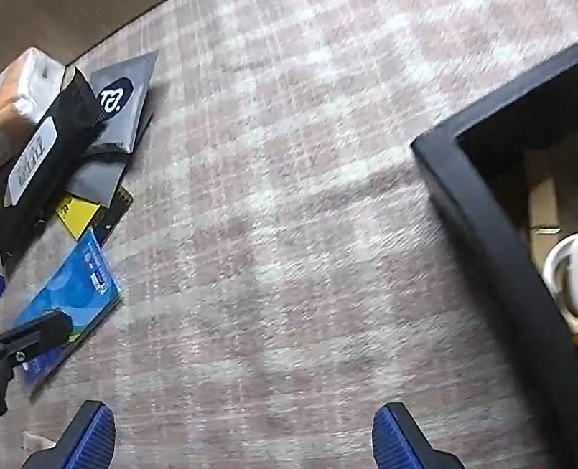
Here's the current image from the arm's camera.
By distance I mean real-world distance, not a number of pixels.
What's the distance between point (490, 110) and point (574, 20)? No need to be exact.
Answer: About 124 mm
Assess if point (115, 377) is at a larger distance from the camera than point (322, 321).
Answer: Yes
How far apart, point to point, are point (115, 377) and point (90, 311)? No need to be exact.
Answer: About 43 mm
